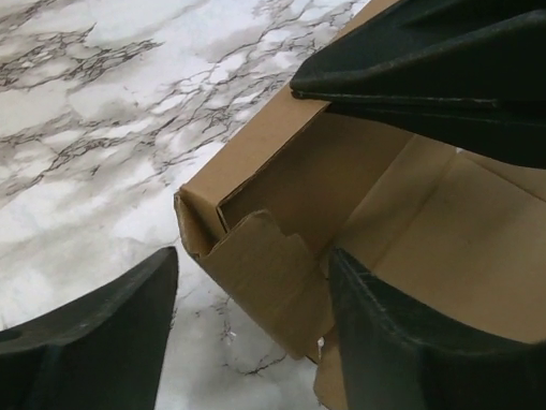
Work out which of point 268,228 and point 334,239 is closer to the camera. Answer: Point 268,228.
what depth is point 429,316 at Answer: 8.6 centimeters.
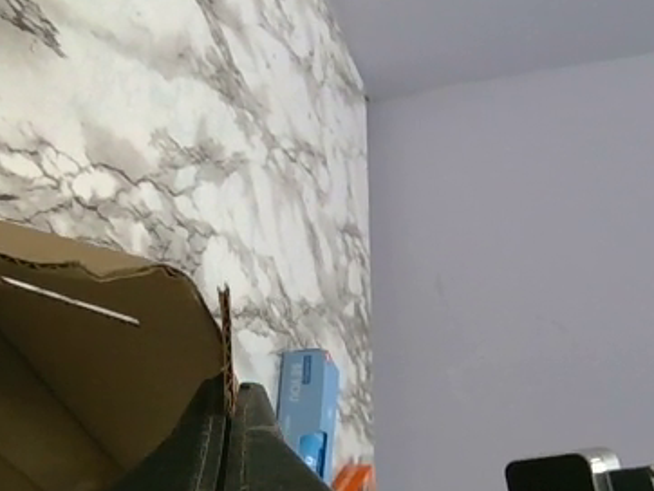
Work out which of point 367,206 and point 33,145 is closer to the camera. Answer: Point 33,145.
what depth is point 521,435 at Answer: 74.6 centimeters.
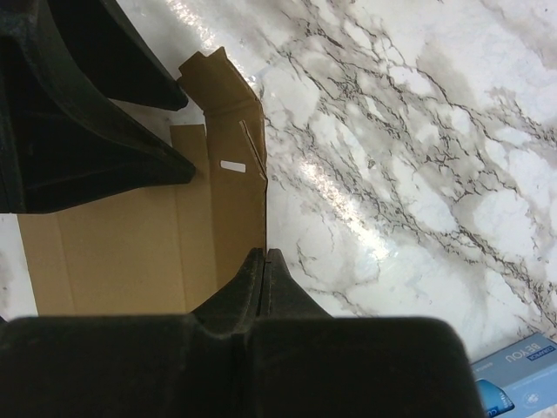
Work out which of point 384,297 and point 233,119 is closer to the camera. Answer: Point 233,119.
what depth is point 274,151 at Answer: 23.7 centimeters.
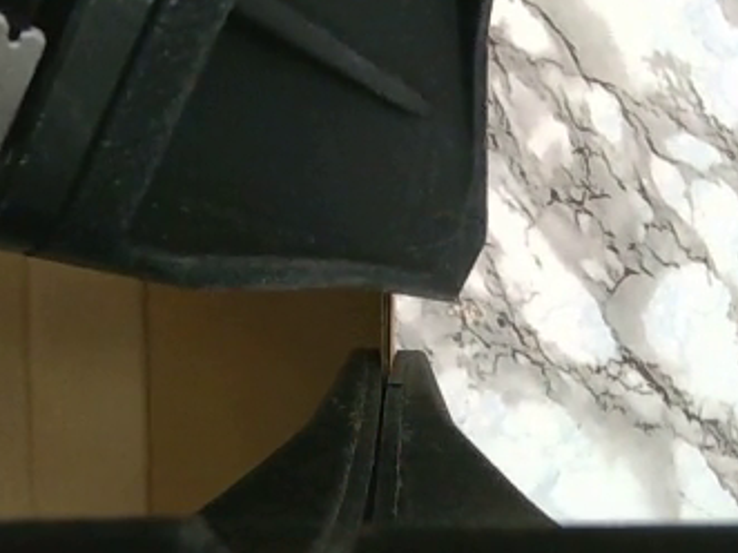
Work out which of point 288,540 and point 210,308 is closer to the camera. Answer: Point 288,540.
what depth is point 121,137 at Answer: 6.4 centimeters.
